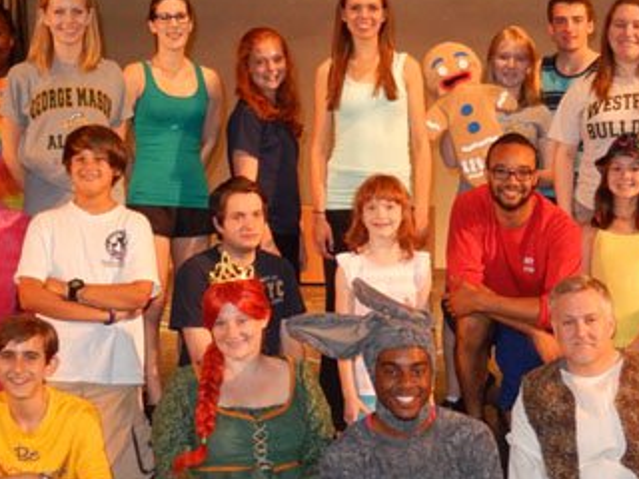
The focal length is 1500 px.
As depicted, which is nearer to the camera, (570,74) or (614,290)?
(614,290)

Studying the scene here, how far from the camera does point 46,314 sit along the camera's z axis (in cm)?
428

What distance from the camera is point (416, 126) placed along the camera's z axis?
16.4 feet

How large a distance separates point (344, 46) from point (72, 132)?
1.07m

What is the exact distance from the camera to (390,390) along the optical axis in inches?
141

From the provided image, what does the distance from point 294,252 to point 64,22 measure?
109 centimetres

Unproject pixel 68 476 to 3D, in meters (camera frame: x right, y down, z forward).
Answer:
(-0.63, 0.60, 3.79)

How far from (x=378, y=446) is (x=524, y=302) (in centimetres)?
100

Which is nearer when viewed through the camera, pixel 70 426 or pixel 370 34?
pixel 70 426

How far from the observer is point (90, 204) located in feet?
14.4

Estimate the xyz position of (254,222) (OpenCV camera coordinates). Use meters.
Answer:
(-0.19, -0.05, 4.36)

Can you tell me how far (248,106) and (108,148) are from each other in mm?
744

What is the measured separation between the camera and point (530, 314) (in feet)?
14.5

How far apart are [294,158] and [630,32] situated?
1.18 metres

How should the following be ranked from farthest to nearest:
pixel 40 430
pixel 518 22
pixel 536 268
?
pixel 518 22 > pixel 536 268 > pixel 40 430

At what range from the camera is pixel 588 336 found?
11.8 ft

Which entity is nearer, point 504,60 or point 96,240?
point 96,240

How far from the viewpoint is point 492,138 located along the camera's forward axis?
202 inches

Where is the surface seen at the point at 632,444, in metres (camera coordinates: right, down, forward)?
(0.76, 0.50, 3.59)

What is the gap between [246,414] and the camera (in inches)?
148

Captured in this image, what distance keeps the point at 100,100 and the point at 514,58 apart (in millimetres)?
1431

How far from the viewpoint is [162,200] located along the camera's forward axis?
4939 millimetres

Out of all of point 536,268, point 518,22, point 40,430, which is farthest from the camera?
point 518,22
